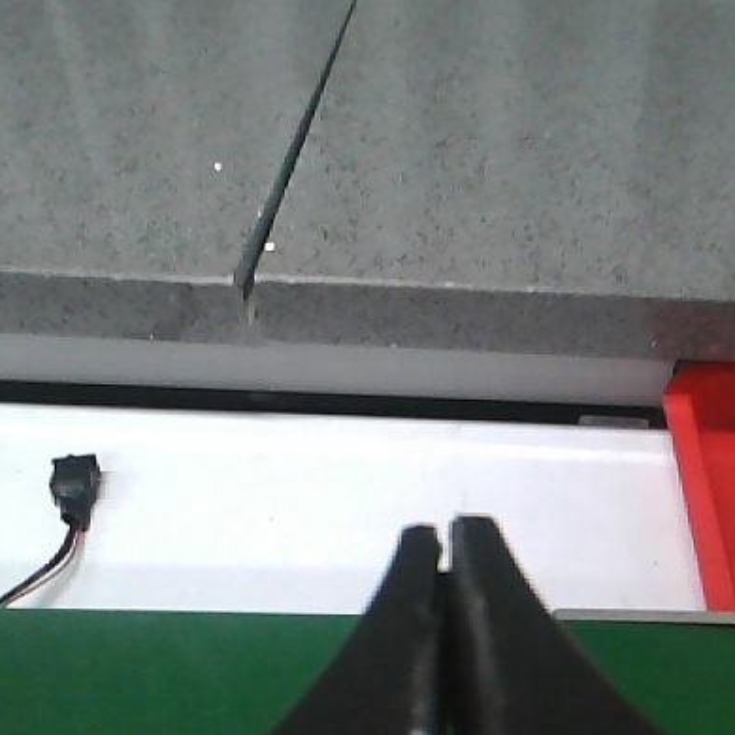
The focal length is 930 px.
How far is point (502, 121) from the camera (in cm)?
57.8
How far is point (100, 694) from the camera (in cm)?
30.6
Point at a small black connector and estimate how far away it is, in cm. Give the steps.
Location: (78, 473)
Edges: (68, 524), (79, 457)
Size in the image = sqrt((79 - 68)^2 + (524 - 457)^2) = 68 px
Actual size ≈ 3.4 cm
Depth = focal length * actual size / size in the image = 930 * 3.4 / 68 = 46.5 cm
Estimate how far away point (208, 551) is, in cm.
43.6
